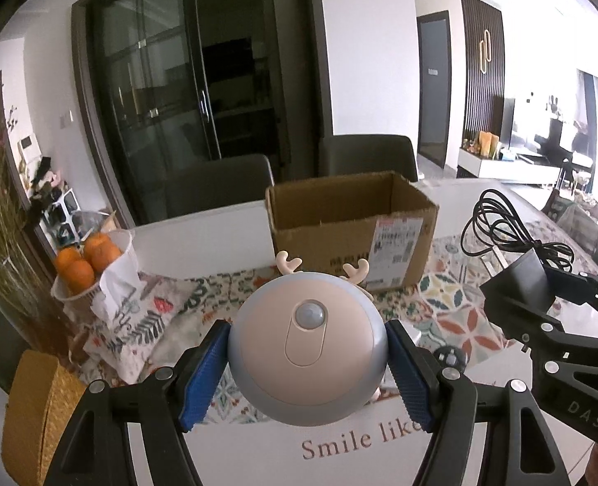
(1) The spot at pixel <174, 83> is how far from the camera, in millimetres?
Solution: Close to 1194mm.
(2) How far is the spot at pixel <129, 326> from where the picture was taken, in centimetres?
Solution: 31.6cm, roughly.
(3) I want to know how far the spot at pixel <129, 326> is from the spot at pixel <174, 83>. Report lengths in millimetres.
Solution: About 1501mm, straight-line.
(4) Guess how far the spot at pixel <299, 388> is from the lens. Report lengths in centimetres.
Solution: I'd estimate 8.4cm.
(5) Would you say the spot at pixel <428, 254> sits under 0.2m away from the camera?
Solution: no
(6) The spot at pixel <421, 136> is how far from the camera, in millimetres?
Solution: Maybe 3418mm.
